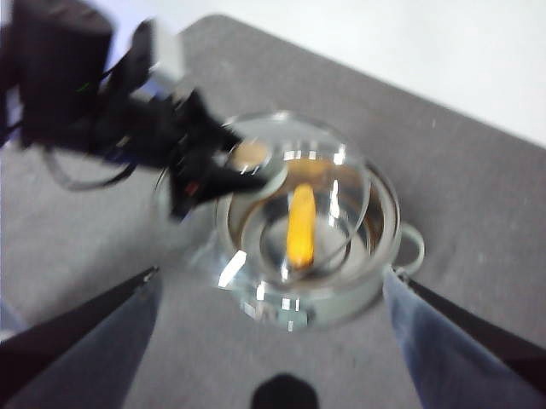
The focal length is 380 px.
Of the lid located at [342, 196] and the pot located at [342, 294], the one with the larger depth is the lid.
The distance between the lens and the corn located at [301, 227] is 53.0 centimetres.
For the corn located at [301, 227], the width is 3.8 centimetres.
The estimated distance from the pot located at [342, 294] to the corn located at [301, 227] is 12.9 centimetres.
